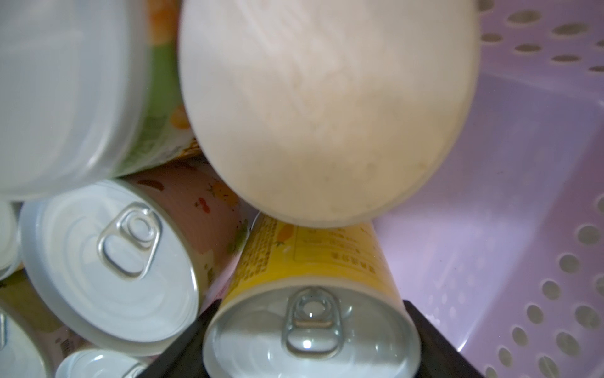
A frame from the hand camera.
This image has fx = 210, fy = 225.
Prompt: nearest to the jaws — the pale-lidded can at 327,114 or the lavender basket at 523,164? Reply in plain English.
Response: Of the two candidates, the pale-lidded can at 327,114 and the lavender basket at 523,164, the one nearest the TCP is the pale-lidded can.

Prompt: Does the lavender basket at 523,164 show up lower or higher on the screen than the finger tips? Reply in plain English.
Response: In the photo, the lavender basket at 523,164 appears higher than the finger tips.

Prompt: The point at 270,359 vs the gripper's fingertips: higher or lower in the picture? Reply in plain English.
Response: In the picture, the point at 270,359 appears lower than the gripper's fingertips.

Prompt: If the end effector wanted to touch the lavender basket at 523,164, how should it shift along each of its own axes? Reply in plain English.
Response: In the gripper's frame, the offset from the fingertips to the lavender basket at 523,164 is 11.4 cm to the right, 4.9 cm up and 4.4 cm forward.

